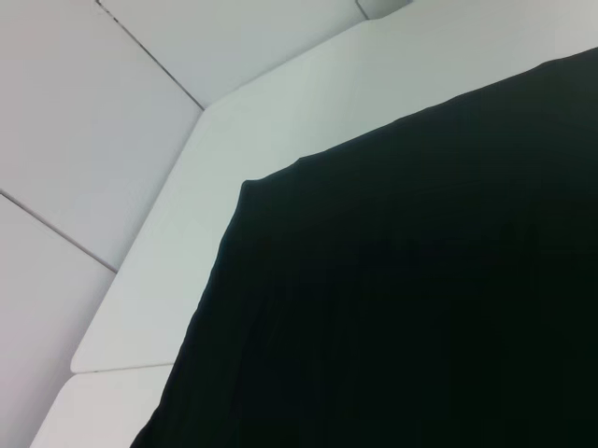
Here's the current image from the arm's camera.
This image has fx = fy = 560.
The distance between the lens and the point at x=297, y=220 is 68.2 centimetres.
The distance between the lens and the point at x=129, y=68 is 103.8 centimetres.
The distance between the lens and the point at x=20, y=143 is 85.5 centimetres.
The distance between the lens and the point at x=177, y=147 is 108.8 centimetres.
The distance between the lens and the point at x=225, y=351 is 61.1 centimetres.
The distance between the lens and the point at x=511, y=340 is 40.5 centimetres.
